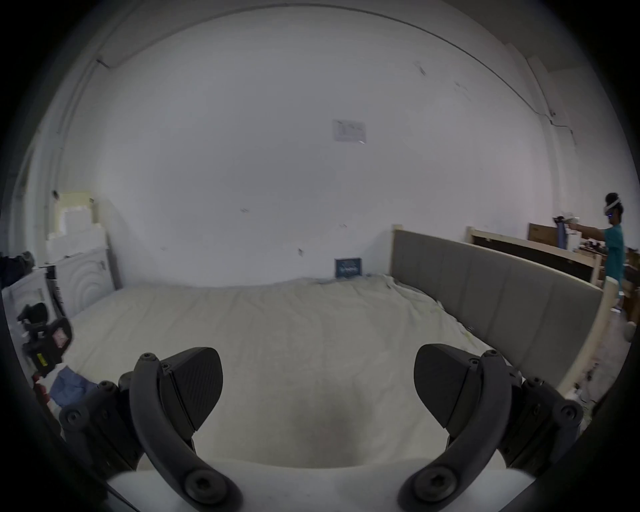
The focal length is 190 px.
[request] Guess how far pixel (430, 323) is from the lens. I need it in inches. Number only.
[reply] 23.6
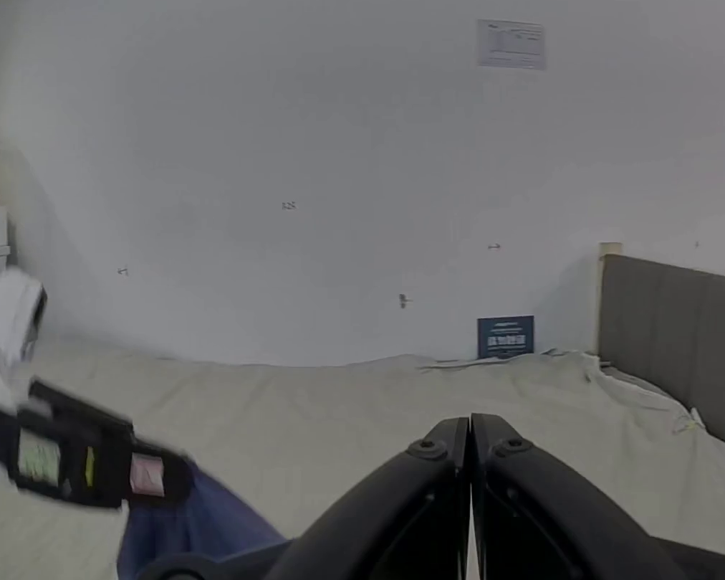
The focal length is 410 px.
[request] Guess how far pixel (362, 411) is from the lens. I need it in inches. Number only.
[reply] 34.4
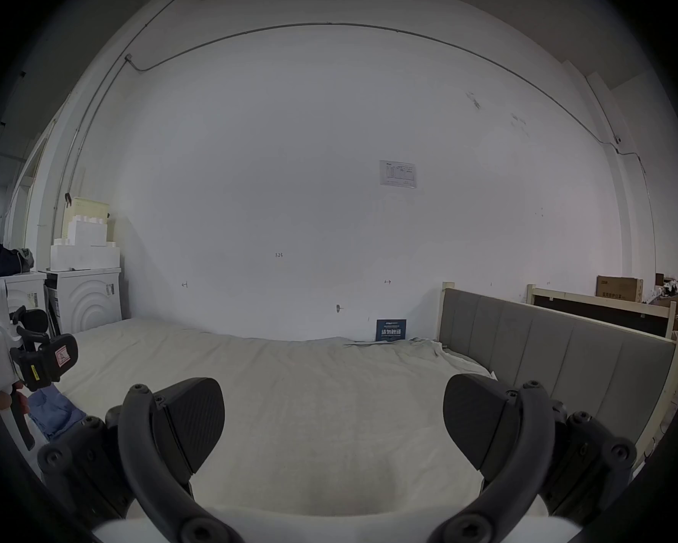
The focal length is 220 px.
[request] Guess how far pixel (150, 319) is from the lens. I need it in inches. Number only.
[reply] 42.8
